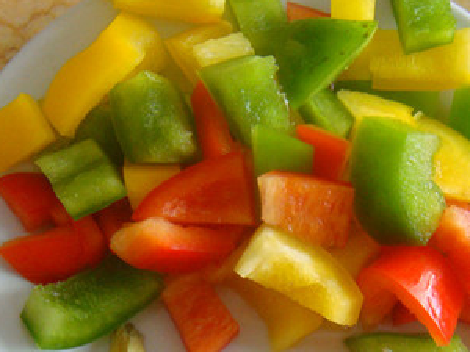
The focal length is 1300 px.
**Question:** How much is the distance from the green bell pepper piece at (88, 304) to the spot at pixel (237, 235) in m?
**Answer:** 0.048

**Question:** Work out how far the green bell pepper piece at (88, 304) is from the camera's viewpoint. I need it in m.
**Answer:** 0.376

**Question:** Please report the distance between the lens and the red bell pepper piece at (173, 244). I need it in m.
**Answer:** 0.369

**Question:** Guess how far the yellow bell pepper piece at (101, 69) is from the lens. I need it in m.
**Answer:** 0.375

